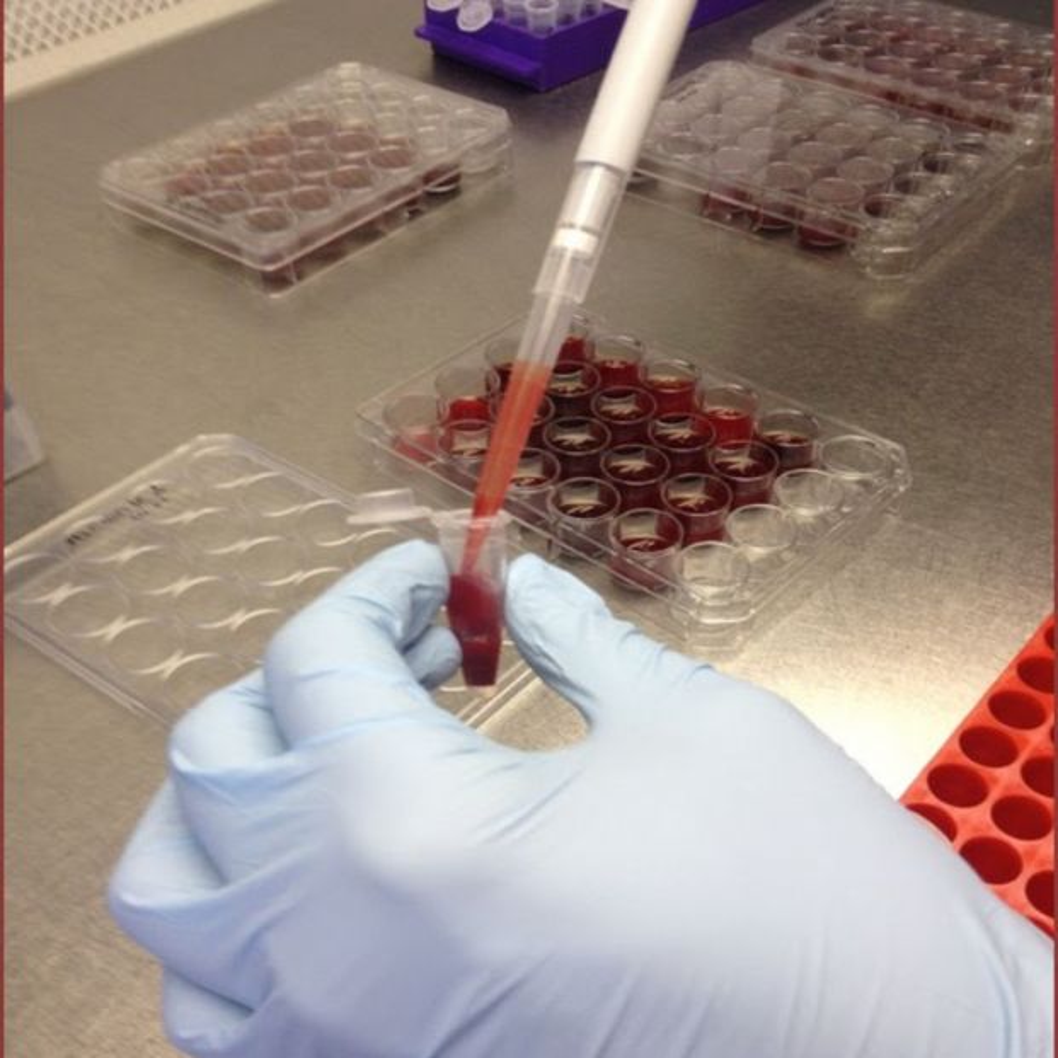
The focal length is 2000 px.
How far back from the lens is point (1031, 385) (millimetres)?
561 millimetres

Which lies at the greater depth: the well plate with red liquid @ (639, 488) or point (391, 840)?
the well plate with red liquid @ (639, 488)

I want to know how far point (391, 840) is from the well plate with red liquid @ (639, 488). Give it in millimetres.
172 millimetres

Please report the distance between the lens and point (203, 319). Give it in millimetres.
594 millimetres

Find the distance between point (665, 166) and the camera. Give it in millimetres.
654 millimetres

